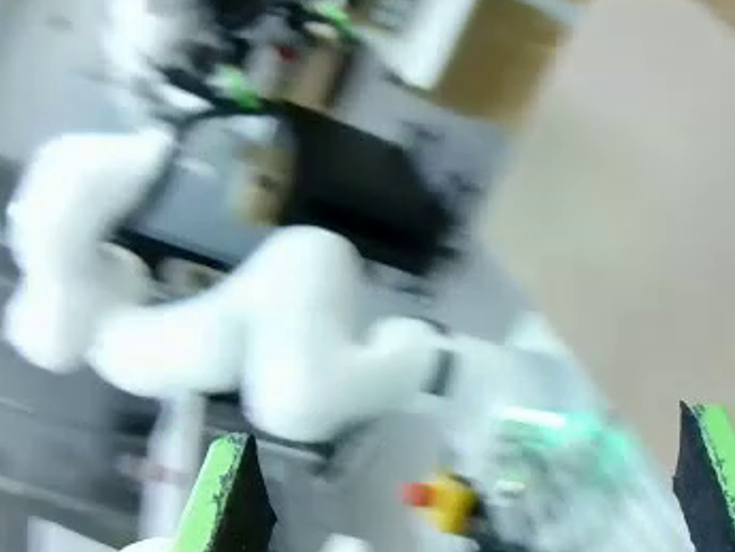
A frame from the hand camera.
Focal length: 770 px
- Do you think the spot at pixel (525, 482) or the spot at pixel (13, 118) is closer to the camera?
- the spot at pixel (525, 482)
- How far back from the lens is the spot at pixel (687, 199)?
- 0.66 metres
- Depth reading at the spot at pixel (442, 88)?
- 2.34 metres
